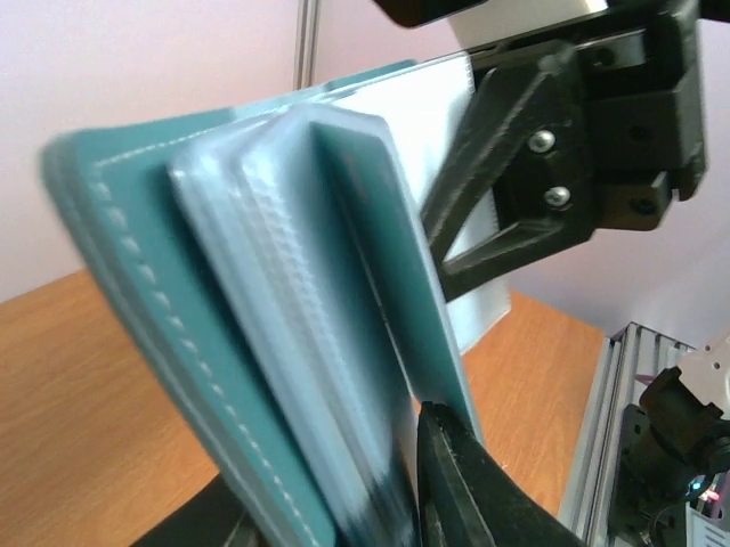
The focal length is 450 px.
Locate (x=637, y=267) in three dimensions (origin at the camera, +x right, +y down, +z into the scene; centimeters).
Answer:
(44.5, -0.5, 71.4)

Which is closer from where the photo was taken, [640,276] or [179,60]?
[179,60]

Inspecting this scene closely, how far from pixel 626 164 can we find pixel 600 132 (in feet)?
0.04

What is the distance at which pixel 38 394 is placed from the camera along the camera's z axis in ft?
1.58

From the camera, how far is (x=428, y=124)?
130 millimetres

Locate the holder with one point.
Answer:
(228, 296)

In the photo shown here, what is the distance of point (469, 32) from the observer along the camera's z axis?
0.17 metres

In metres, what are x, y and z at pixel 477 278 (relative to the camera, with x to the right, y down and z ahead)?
(0.037, 0.003, 0.141)

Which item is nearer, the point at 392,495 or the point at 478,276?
the point at 392,495

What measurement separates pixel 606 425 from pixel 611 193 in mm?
534

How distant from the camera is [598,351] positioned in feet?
2.27

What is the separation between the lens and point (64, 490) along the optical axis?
0.41m

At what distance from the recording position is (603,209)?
155mm

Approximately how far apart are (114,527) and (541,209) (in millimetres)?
444

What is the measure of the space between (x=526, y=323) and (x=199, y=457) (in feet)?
1.71

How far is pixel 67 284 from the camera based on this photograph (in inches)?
24.76

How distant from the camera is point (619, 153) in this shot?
0.474 feet

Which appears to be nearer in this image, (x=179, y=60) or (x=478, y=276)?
(x=478, y=276)
